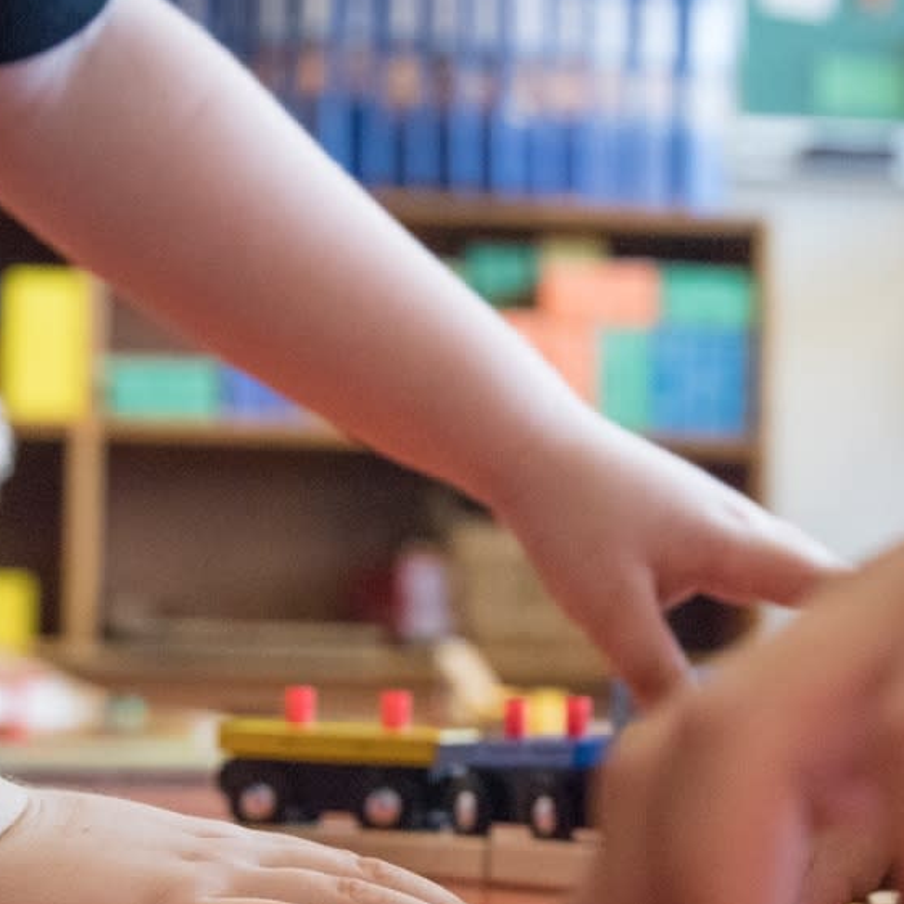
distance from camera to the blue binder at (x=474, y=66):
422.3 centimetres
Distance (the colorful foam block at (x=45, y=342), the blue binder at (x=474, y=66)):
63.2 centimetres
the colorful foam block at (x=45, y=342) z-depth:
407.8 centimetres
